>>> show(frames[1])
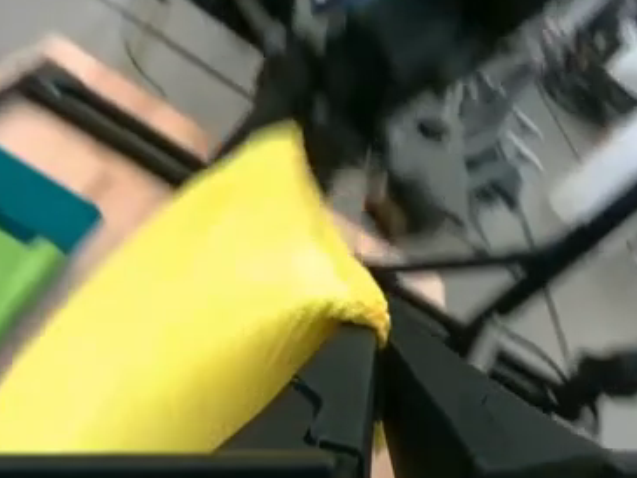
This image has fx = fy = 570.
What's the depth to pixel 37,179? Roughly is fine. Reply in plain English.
That's 0.6 m.
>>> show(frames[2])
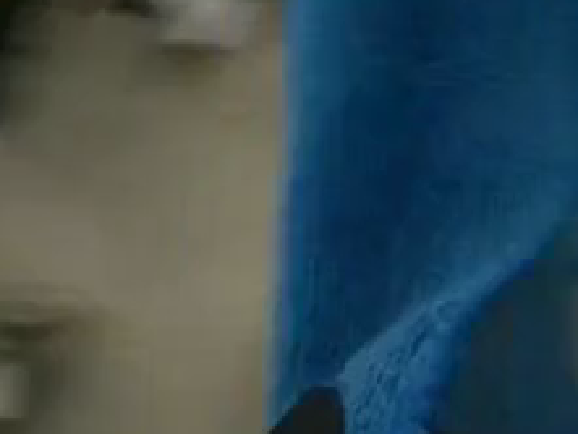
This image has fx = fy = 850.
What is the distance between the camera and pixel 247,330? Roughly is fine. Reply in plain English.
That's 2.4 m.
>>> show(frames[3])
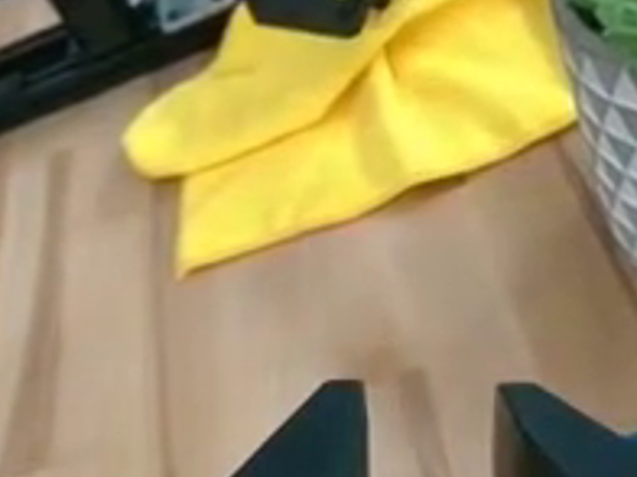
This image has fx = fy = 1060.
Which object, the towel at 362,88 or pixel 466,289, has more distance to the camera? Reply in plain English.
The towel at 362,88, it's more distant.
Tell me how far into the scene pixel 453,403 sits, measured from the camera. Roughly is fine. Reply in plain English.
Close to 0.4 m.
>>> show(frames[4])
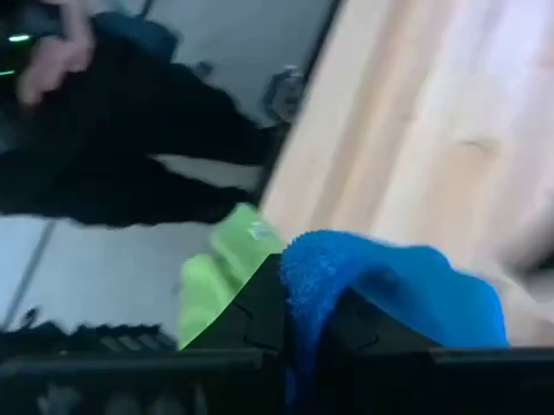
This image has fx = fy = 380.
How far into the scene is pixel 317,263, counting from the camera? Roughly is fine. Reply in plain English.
Close to 0.1 m.
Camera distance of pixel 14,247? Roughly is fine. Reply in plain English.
Its depth is about 2.0 m.
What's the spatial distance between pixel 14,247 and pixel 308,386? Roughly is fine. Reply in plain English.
I'd say 2.5 m.
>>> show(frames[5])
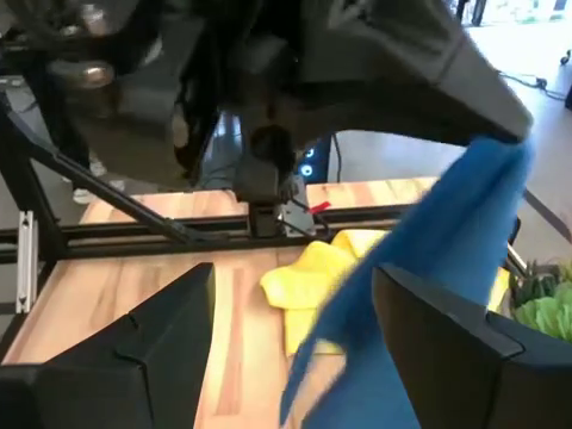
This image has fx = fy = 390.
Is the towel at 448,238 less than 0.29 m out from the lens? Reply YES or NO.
YES
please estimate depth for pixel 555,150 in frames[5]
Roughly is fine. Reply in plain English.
About 2.8 m from the camera.
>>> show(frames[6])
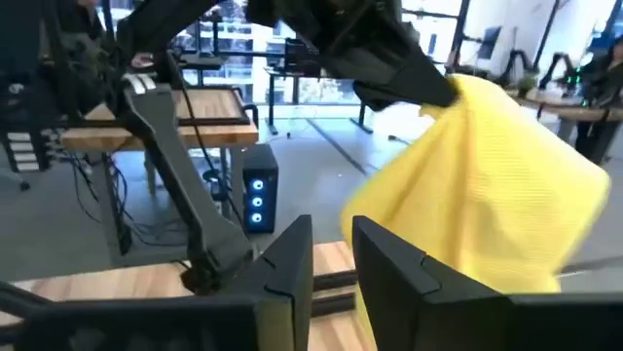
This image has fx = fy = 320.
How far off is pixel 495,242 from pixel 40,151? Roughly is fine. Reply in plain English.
~1.6 m
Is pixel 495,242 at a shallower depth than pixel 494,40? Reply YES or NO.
YES
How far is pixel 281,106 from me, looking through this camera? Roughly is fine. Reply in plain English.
The camera is 5.0 m from pixel 281,106.
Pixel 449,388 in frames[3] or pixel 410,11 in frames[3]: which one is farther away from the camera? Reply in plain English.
Pixel 410,11 in frames[3] is the more distant one.
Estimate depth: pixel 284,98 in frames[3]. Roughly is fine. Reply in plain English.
It's roughly 0.6 m from the lens.
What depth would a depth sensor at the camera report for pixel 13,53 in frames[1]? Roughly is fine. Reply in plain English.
Depth: 2.0 m.
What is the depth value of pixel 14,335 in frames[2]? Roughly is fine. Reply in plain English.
Somewhere near 3.2 m.
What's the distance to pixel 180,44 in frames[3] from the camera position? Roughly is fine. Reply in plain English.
0.7 m or so.
